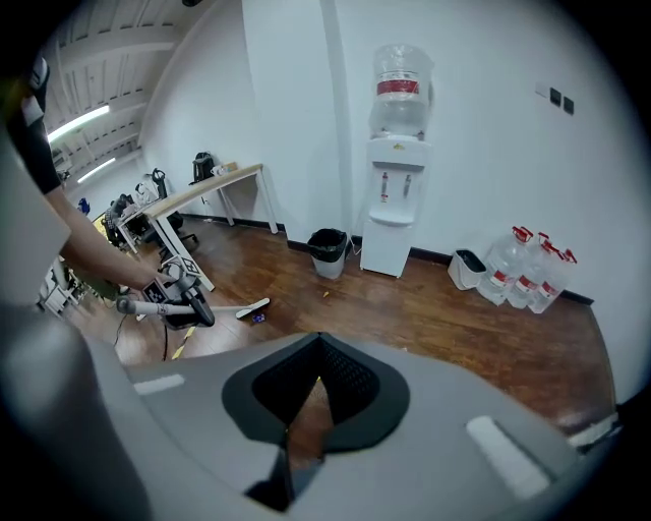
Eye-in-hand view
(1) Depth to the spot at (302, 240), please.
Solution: 50.9 in
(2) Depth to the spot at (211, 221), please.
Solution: 93.1 in
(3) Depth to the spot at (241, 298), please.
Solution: 41.1 in
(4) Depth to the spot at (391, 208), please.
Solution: 30.4 in
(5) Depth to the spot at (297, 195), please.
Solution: 40.5 in
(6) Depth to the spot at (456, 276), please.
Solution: 35.0 in
